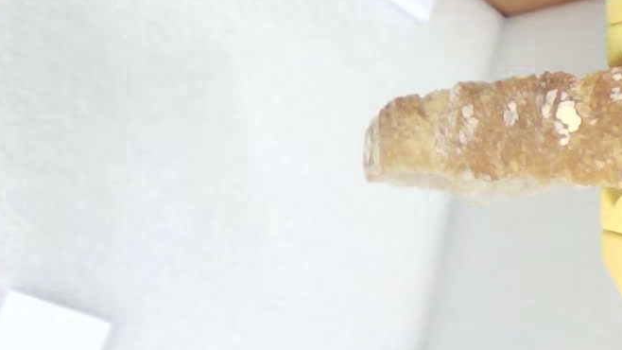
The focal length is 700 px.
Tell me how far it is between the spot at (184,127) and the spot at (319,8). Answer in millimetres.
165 millimetres or so.
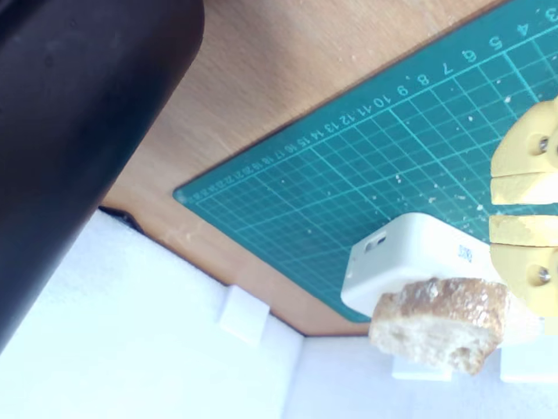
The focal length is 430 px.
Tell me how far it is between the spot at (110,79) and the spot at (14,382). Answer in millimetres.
429 millimetres or so.
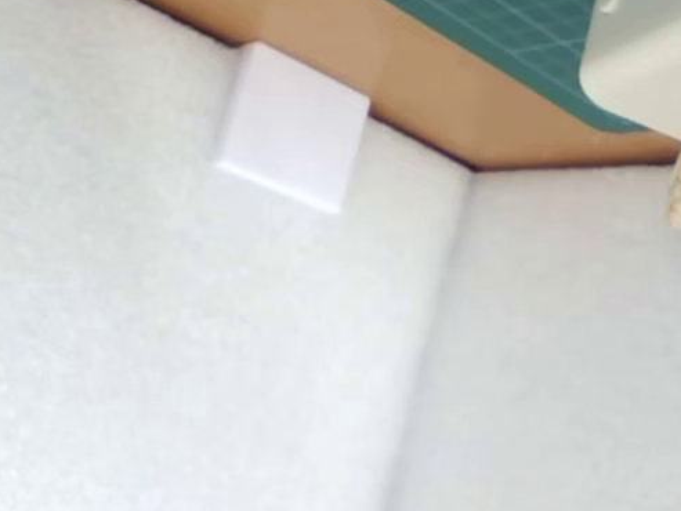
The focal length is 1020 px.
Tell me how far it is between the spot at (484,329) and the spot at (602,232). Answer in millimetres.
93 millimetres or so.
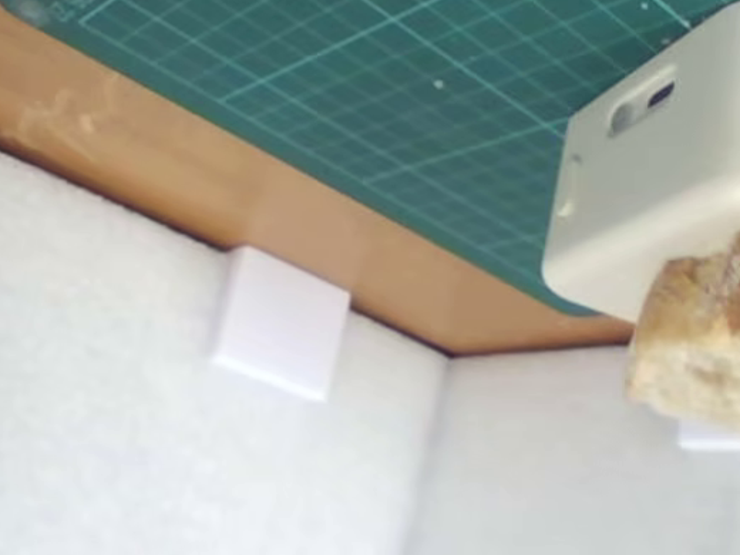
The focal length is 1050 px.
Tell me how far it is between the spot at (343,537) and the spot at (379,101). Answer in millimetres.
319 millimetres or so.
